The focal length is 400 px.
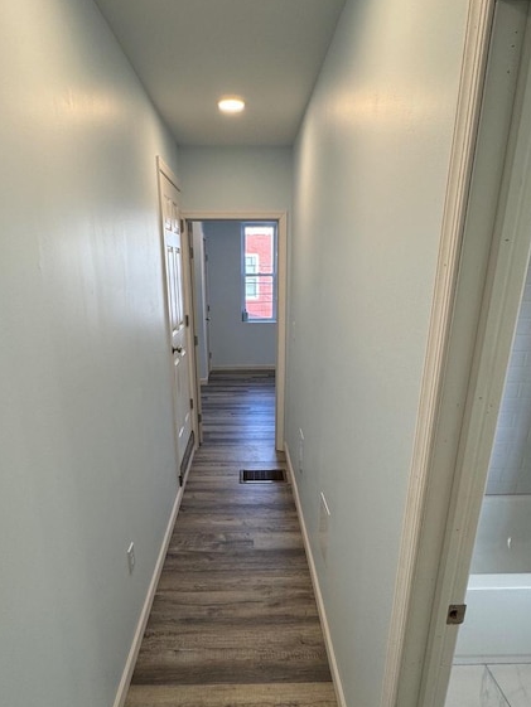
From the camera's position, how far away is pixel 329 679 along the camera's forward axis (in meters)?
1.54

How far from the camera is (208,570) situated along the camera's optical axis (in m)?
2.19

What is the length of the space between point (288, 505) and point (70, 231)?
2.38 meters

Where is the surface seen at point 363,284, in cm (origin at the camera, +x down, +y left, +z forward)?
(-20, -30, 131)

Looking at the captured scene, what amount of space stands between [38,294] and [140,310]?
3.41ft

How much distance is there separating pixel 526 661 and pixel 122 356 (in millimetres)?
2221

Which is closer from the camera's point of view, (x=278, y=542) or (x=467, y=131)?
(x=467, y=131)

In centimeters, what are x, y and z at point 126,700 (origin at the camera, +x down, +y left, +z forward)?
(143, 57, 143)

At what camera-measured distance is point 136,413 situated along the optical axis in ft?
6.18

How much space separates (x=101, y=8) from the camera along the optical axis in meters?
1.65

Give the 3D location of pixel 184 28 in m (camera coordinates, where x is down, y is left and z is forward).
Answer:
(-1.26, 0.33, 1.79)

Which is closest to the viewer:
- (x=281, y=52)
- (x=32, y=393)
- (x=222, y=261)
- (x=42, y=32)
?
(x=32, y=393)

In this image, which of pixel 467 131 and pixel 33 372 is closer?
pixel 467 131

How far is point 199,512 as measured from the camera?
2786mm

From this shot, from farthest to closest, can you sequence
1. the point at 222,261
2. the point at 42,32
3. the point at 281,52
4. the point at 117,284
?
1. the point at 222,261
2. the point at 281,52
3. the point at 117,284
4. the point at 42,32

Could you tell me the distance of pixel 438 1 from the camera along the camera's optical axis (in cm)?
86

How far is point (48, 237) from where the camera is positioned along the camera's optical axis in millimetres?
1103

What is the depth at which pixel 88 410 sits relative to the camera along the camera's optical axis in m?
1.29

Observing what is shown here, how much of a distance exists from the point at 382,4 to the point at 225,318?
5.61 m

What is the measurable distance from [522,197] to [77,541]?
136cm

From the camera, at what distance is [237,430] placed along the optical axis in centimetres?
436

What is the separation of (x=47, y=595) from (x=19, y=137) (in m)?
1.12

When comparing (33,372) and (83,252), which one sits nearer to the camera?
(33,372)
